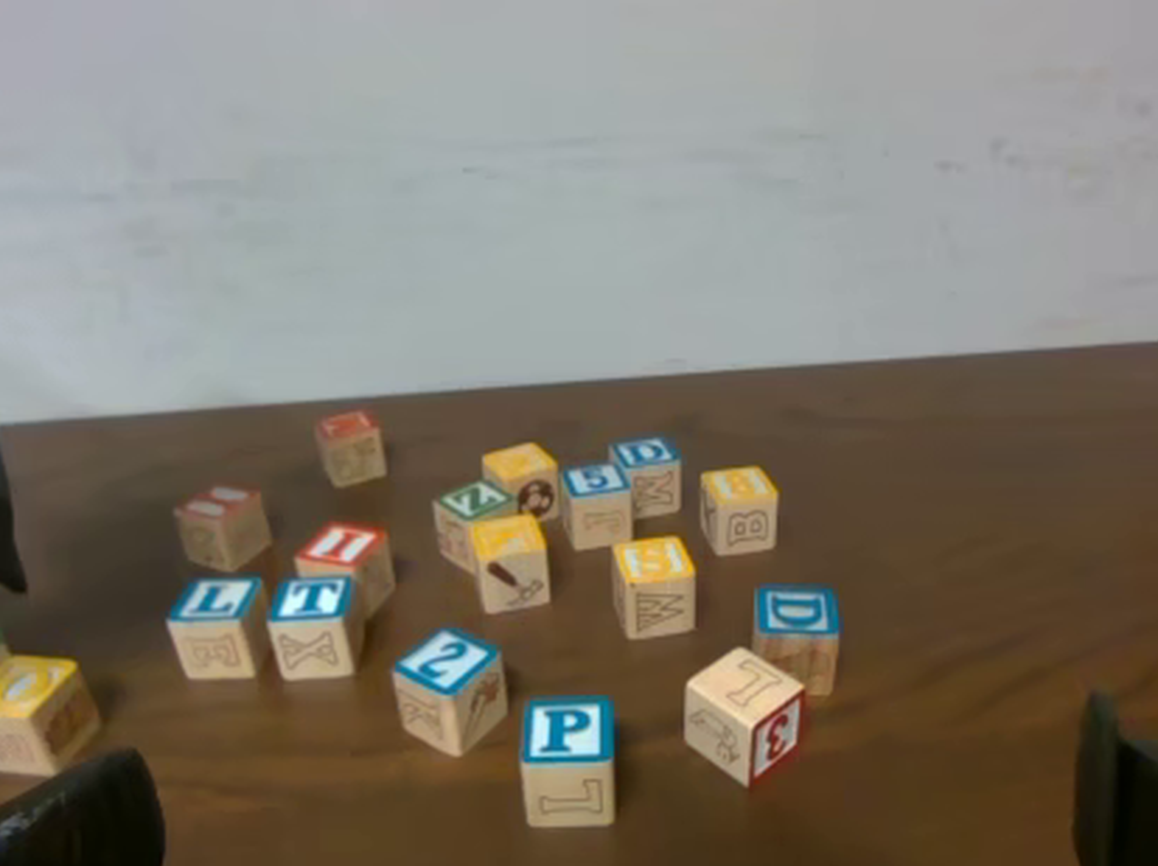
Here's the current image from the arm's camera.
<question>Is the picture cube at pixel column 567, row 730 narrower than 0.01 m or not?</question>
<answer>nope</answer>
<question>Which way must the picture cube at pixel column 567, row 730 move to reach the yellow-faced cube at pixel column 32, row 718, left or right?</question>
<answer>left</answer>
